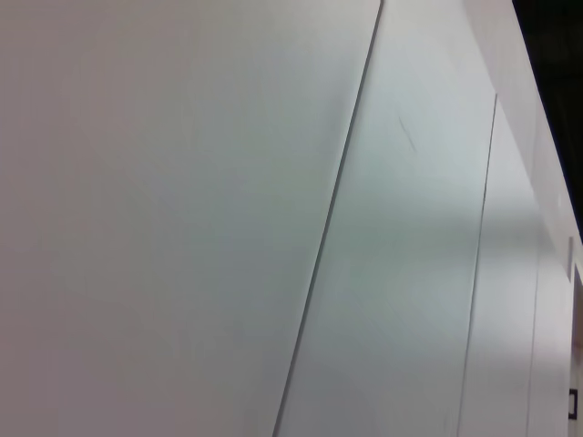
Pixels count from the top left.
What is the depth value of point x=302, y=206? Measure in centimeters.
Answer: Its depth is about 42.3 centimeters.
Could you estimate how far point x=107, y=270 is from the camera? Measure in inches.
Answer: It's 10.9 inches away.
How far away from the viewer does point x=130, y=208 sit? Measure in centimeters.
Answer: Roughly 29.1 centimeters.
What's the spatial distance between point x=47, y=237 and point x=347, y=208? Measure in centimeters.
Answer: I'd say 27.9 centimeters.
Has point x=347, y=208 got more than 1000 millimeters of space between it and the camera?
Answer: no
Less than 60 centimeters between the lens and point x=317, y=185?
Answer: yes
